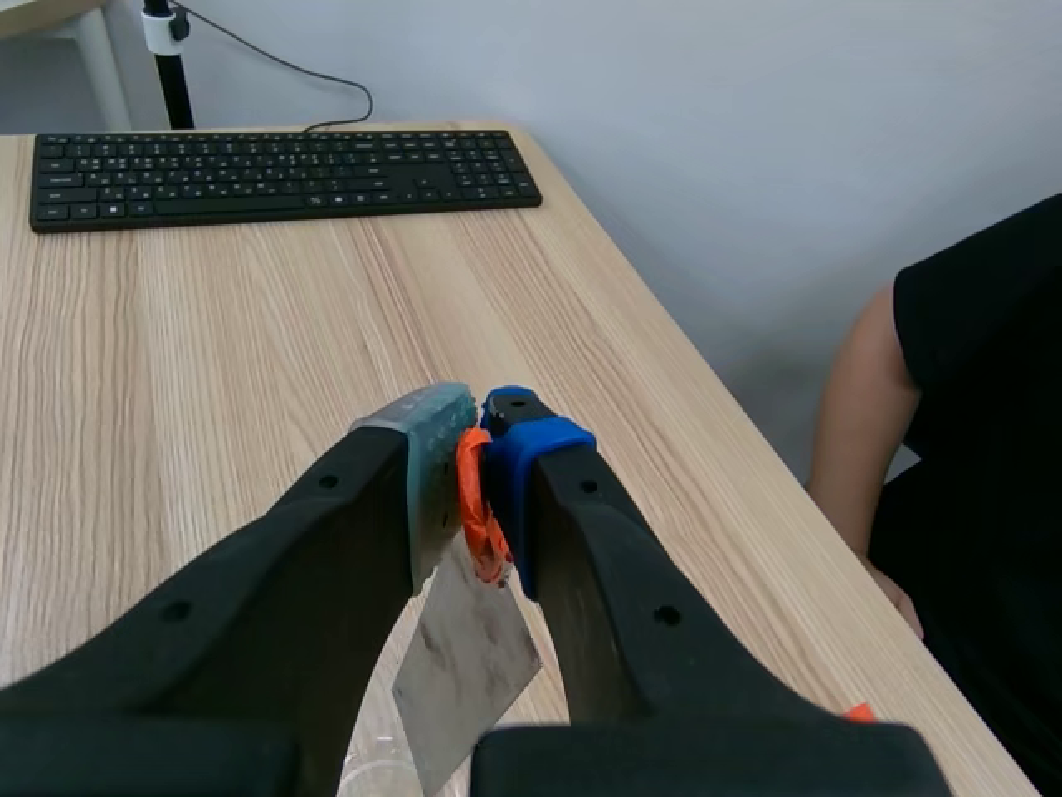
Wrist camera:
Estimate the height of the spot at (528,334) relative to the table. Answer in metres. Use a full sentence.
The spot at (528,334) is 0.000 m above the table.

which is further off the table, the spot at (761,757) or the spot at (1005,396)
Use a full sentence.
Of the spot at (761,757) and the spot at (1005,396), the spot at (761,757) is higher.

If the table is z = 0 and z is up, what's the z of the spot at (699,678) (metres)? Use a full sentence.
The spot at (699,678) is 0.292 m above the table.

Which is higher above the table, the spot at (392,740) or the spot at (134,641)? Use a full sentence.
Of the spot at (392,740) and the spot at (134,641), the spot at (134,641) is higher.

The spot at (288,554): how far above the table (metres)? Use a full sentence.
Relative to the table, the height of the spot at (288,554) is 0.279 m.

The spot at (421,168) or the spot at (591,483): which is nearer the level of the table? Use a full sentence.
The one that's lower is the spot at (421,168).

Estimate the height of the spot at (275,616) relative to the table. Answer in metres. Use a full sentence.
The spot at (275,616) is 0.277 m above the table.

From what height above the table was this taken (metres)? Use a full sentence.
The lens's height over the table is 0.349 m.

